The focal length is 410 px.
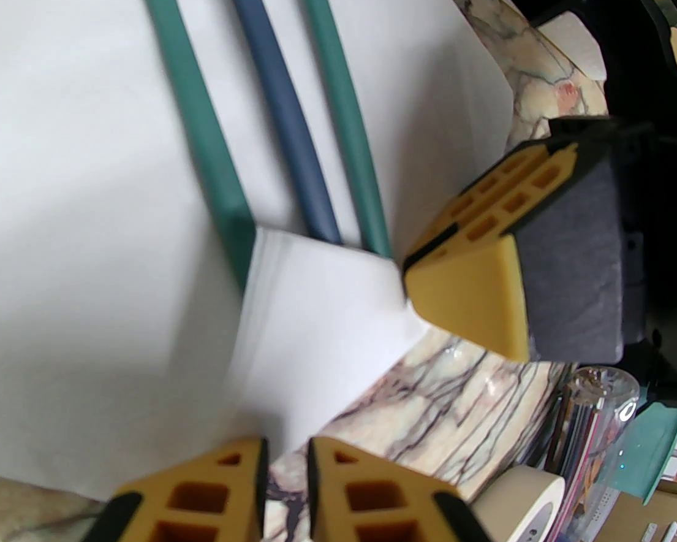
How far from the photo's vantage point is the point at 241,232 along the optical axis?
0.292 feet

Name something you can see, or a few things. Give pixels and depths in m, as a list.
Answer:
- utensils (193, 100): 0.078 m
- paper napkin (56, 193): 0.064 m

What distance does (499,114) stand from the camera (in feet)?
0.530

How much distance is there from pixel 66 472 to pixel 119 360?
0.033 metres

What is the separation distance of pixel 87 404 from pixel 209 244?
0.046 metres

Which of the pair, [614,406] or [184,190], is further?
[614,406]

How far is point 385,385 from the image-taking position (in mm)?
132

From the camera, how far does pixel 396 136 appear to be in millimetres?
119

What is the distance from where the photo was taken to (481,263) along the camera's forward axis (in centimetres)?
9.5

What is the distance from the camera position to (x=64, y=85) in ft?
0.201

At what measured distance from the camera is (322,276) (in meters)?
0.104

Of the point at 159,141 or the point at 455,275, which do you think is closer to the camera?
the point at 159,141

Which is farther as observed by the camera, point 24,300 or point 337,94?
point 337,94

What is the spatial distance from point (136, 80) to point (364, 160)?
6.1cm

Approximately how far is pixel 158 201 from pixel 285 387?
5.7cm

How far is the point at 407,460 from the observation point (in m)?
0.148

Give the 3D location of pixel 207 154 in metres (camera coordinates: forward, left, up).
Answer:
(0.081, 0.028, 0.025)

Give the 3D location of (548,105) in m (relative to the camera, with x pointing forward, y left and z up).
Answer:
(0.205, -0.130, 0.096)
